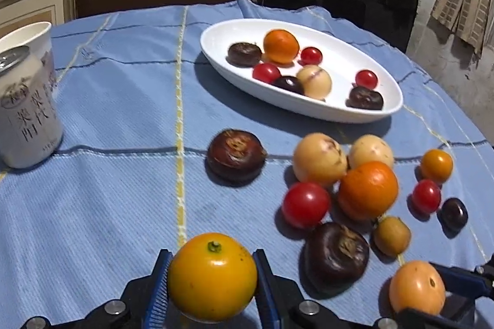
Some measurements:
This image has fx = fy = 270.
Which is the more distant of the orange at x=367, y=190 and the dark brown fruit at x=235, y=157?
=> Probably the dark brown fruit.
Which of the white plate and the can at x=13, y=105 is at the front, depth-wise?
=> Closer: the can
